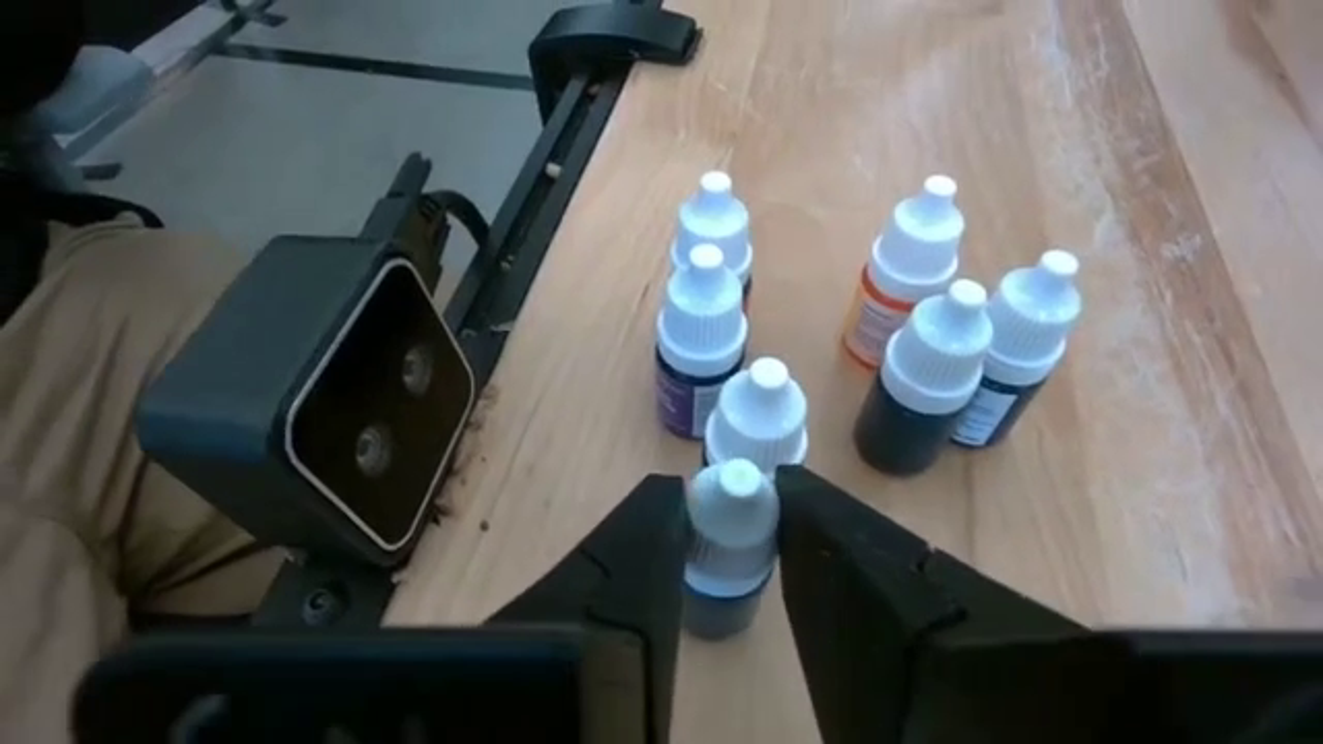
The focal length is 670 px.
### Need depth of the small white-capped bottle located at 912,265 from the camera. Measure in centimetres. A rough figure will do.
14 centimeters from the camera.

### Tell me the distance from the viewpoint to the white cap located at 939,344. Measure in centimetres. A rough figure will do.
Somewhere near 12 centimeters.

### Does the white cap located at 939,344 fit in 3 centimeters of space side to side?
Yep.

